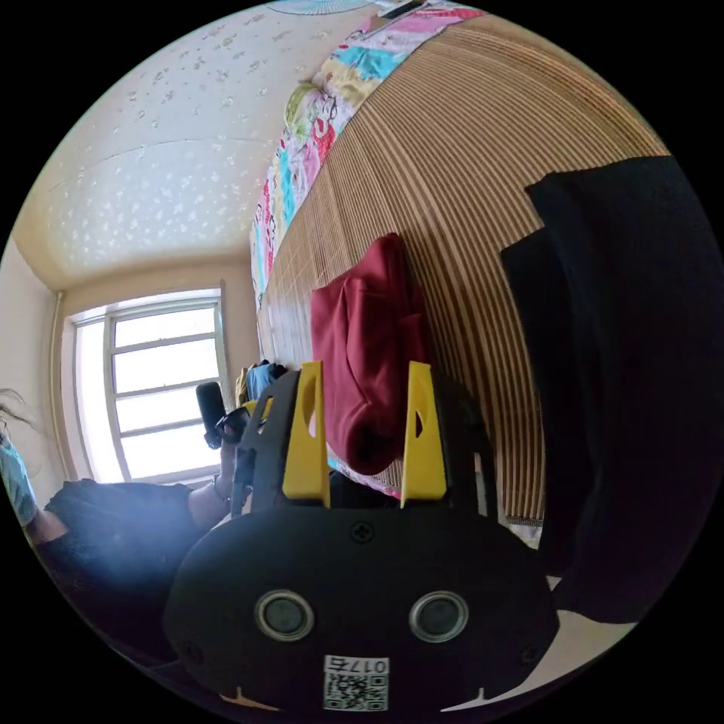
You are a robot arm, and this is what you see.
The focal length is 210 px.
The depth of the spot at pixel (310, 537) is 43 millimeters.
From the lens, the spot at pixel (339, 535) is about 44 millimeters away.
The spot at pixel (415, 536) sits 43 millimeters from the camera.
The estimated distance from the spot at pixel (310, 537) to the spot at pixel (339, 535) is 8 millimeters.
